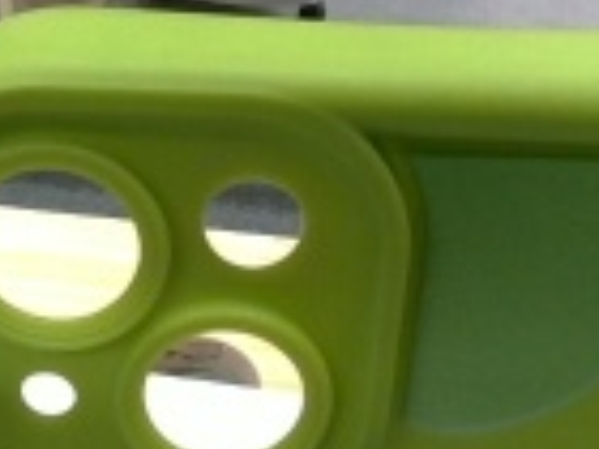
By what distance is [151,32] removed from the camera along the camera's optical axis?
71 millimetres

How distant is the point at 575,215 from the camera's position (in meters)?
0.076

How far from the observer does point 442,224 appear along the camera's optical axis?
0.075 meters

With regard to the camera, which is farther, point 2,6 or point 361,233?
point 2,6

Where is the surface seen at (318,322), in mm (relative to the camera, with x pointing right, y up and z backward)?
(1, -8, -77)

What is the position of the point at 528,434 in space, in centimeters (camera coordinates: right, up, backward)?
(2.0, -1.8, -8.4)

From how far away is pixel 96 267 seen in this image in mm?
350

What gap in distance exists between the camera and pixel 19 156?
7.0 cm

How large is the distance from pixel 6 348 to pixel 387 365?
3.2 cm

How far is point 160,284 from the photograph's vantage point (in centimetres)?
7.5

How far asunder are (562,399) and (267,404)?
0.693 feet

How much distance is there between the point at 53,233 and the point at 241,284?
0.310 m

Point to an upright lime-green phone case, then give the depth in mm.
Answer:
[365,361], 78 mm

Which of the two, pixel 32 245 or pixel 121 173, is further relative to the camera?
pixel 32 245

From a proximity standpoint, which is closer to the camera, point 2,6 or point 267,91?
point 267,91

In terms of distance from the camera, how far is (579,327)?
80 millimetres

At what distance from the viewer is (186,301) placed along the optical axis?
77mm
